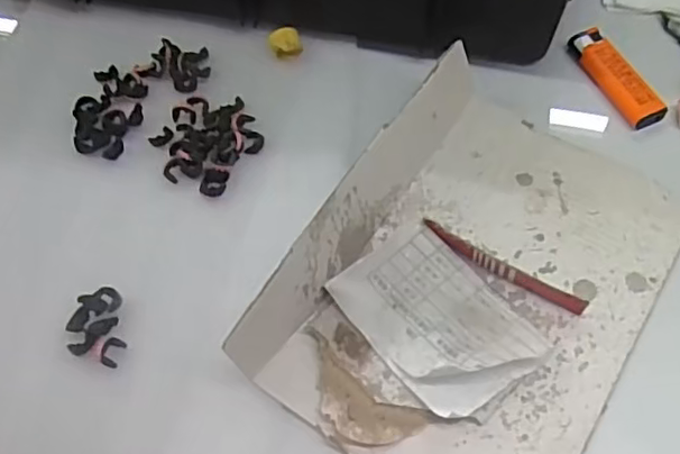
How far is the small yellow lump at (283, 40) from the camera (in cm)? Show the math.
Edges: (268, 42), (302, 42)
Real span parallel to the image plane ≈ 2.4 cm
Span in the image = 302 − 268 = 34 px
Focal length ≈ 670 px
Depth = focal length × real span ÷ span in the image = 670 × 2.4 ÷ 34 = 47.3 cm
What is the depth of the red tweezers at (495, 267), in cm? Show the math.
Edges: (424, 223), (586, 308)
Real span parallel to the image plane ≈ 10.4 cm
Span in the image = √((586 − 424)² + (308 − 223)²) = 183 px
Depth = focal length × real span ÷ span in the image = 670 × 10.4 ÷ 183 = 38.1 cm
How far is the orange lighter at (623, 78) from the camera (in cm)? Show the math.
Edges: (579, 32), (655, 123)
Real span parallel to the image plane ≈ 7.9 cm
Span in the image = √((655 − 579)² + (123 − 32)²) = 119 px
Depth = focal length × real span ÷ span in the image = 670 × 7.9 ÷ 119 = 44.5 cm
